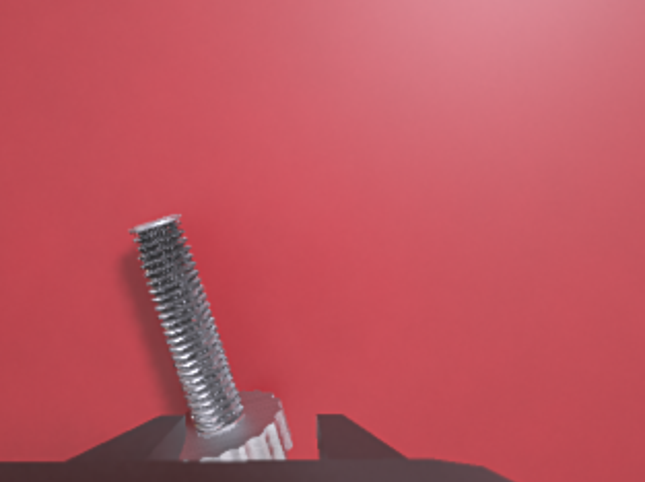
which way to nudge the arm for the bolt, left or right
left
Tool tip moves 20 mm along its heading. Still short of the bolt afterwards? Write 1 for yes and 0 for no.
1
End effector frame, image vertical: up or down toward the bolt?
up
